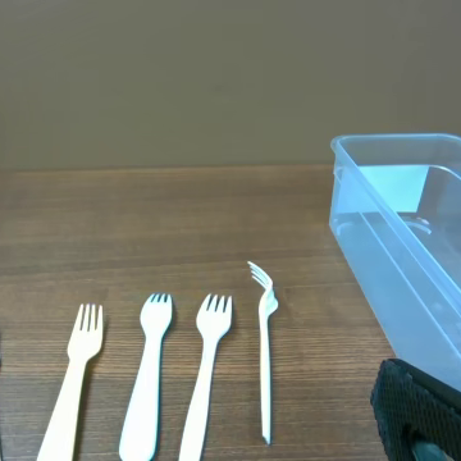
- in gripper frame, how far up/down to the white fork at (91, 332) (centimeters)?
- down: 15.0 cm
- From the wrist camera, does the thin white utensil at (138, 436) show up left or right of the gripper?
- left
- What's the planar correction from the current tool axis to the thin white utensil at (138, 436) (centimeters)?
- left: 2.6 cm; down: 15.7 cm
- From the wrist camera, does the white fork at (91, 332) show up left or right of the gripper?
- left
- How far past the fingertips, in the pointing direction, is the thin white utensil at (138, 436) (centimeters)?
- about 10.6 cm
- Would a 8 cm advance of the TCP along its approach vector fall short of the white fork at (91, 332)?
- yep
